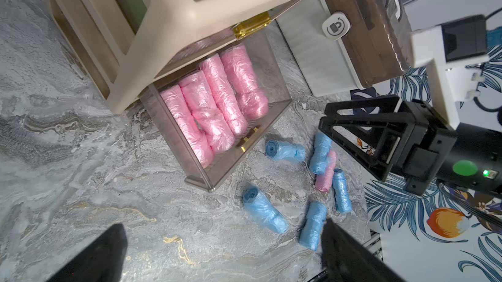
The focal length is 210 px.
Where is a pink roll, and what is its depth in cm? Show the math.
Location: (172, 95)
Edges: (169, 89), (209, 164)
Size in pixels = sqrt((209 - 169)^2 + (164 - 89)^2) = 85 px
Real size ≈ 9.7 cm
Distance from the camera = focal length * real size / size in pixels = 210 * 9.7 / 85 = 24.0 cm
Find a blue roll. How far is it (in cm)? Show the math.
Location: (259, 207)
Edges: (246, 192), (281, 233)
Size in pixels = sqrt((281 - 246)^2 + (233 - 192)^2) = 54 px
Real size ≈ 10.5 cm
Distance from the camera = focal length * real size / size in pixels = 210 * 10.5 / 54 = 40.8 cm
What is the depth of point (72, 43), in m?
0.27
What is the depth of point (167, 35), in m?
0.10
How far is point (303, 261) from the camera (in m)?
0.48
